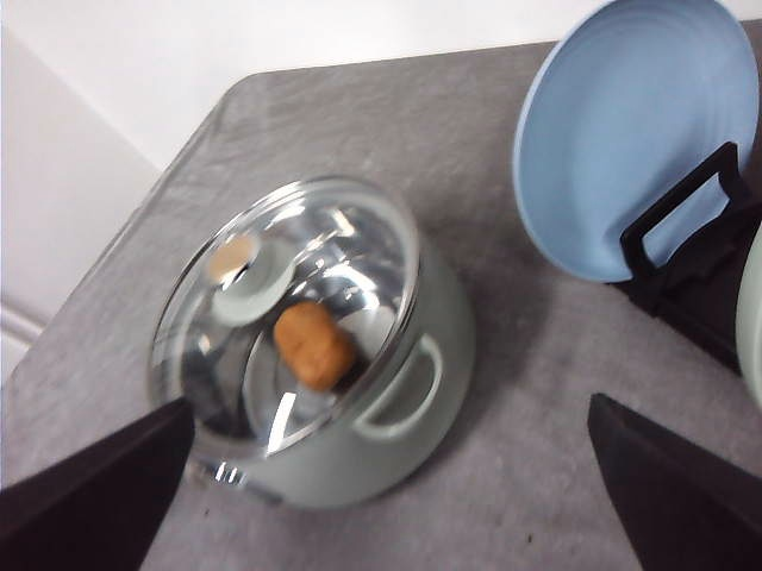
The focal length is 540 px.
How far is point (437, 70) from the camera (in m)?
0.72
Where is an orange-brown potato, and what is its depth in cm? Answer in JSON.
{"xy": [316, 350], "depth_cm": 42.1}
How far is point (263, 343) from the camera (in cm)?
49.9
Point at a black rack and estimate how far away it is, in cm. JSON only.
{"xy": [692, 292], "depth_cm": 40.2}
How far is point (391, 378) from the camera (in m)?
0.34
